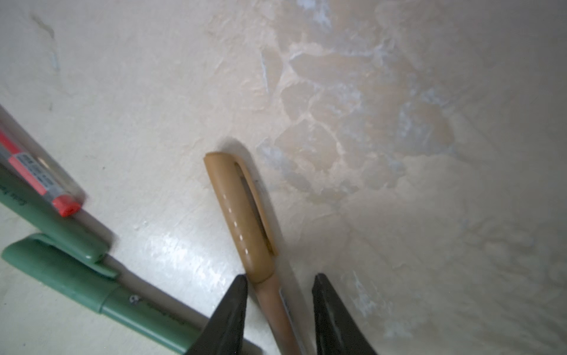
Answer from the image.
what move, relative to the hand itself, reaches the tan pen at (231,179)
Report lengths in millimetres. Leave out the unit. Positive means right and down and forward.
Answer:
(-21, -45, 18)
